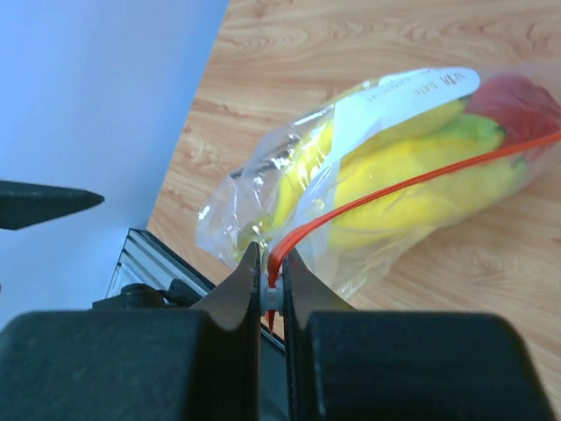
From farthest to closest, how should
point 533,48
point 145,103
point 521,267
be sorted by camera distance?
point 145,103 > point 533,48 > point 521,267

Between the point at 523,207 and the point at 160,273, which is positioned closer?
the point at 523,207

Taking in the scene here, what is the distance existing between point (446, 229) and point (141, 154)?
0.562 meters

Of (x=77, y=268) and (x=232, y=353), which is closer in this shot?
(x=232, y=353)

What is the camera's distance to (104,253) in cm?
66.7

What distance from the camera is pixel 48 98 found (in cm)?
53.4

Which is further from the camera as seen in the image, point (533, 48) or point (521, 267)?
point (533, 48)

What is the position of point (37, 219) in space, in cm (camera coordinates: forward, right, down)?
(17.0, -12.2, 0.5)

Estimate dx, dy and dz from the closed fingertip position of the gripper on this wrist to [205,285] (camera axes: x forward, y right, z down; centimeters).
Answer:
(35.6, -10.5, 9.3)

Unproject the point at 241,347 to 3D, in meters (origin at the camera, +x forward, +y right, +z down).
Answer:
(0.063, -0.007, 0.026)

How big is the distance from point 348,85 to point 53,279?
60.6cm

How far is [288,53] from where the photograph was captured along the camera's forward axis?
493mm

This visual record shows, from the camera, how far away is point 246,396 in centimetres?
7.4

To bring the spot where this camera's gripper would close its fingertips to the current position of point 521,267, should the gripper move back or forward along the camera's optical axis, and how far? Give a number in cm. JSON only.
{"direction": "forward", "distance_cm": 11.2}

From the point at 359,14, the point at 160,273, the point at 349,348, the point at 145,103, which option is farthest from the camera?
the point at 145,103

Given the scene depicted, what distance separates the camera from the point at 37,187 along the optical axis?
0.153 m

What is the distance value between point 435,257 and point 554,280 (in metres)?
0.085

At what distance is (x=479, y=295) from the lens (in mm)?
276

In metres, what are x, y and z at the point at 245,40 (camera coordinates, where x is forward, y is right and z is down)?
(0.571, -0.052, -0.285)

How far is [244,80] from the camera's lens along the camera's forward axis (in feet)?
1.803

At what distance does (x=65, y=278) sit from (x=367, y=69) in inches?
24.71

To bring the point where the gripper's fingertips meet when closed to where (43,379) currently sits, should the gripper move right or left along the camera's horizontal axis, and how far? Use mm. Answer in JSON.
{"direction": "left", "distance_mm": 20}

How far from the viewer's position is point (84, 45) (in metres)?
0.545

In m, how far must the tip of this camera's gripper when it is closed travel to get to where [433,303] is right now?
0.213

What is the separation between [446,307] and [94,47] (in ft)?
2.060

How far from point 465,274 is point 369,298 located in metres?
0.091

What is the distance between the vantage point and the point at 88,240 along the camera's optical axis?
2.097ft
